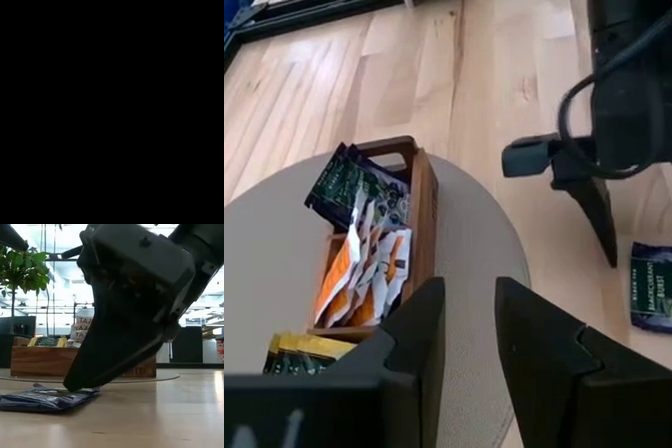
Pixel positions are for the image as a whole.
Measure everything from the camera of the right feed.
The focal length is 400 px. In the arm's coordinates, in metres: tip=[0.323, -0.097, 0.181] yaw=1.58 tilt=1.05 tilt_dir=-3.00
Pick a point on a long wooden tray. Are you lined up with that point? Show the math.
Long wooden tray: pixel (422, 187)
Spot straight below the gripper: (523, 440)
Gap right in the picture ≈ -0.052 m
Gap up in the picture ≈ 0.179 m
Picture right, in the arm's axes = (cos(yaw), sin(yaw)) = (cos(1.58), sin(1.58)) = (-0.009, 1.000)
Picture up, in the arm's axes = (-sin(yaw), cos(yaw)) = (-1.000, -0.009)
Move = gap right × picture right + gap up × picture up = -0.052 × (-0.009, 1.000) + 0.179 × (-1.000, -0.009) = (-0.179, -0.054) m
Target = tip + move = (0.323, -0.097) + (-0.179, -0.054) = (0.144, -0.151) m
Distance to move = √((-0.179)² + (-0.054)²) = 0.187 m
Lined up (within 0.02 m)? 0.187 ≥ 0.02, so no
